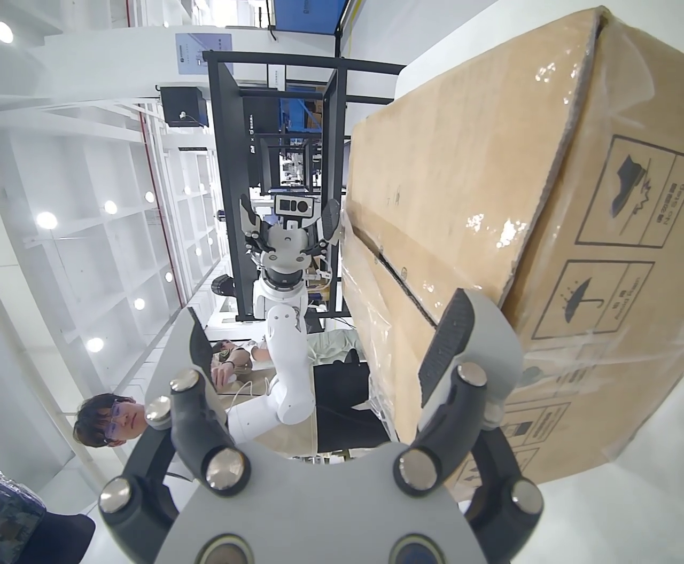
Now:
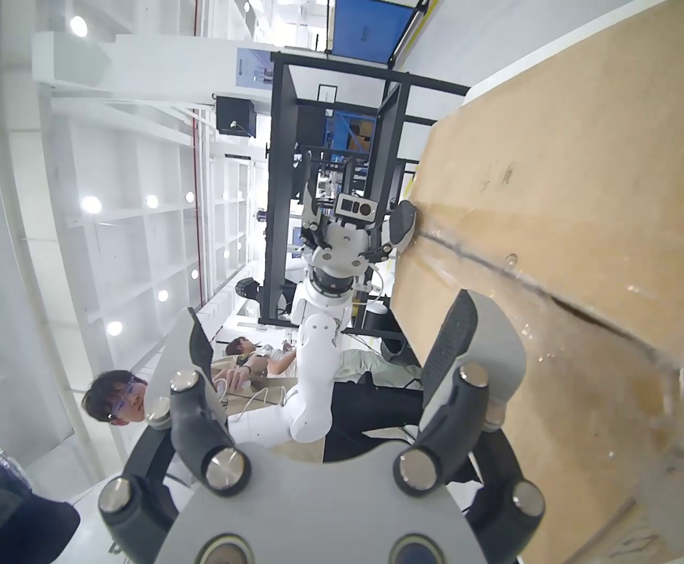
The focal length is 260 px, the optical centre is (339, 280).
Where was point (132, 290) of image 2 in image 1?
[106, 302]
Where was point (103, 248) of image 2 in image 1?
[67, 263]
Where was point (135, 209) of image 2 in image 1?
[93, 217]
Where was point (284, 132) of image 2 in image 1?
[229, 127]
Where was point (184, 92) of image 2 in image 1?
[125, 87]
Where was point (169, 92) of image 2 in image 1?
[109, 89]
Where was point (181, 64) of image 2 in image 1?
[118, 57]
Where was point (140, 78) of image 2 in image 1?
[76, 79]
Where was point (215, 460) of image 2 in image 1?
on the gripper
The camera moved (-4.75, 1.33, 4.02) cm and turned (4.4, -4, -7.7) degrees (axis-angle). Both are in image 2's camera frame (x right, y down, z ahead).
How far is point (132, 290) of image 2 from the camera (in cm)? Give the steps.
In image 1: (106, 302)
Lens distortion: too large to triangulate
Estimated depth ≈ 397.0 cm
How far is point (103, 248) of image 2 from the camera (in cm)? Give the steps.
In image 1: (67, 263)
Lens distortion: too large to triangulate
Estimated depth ≈ 346.7 cm
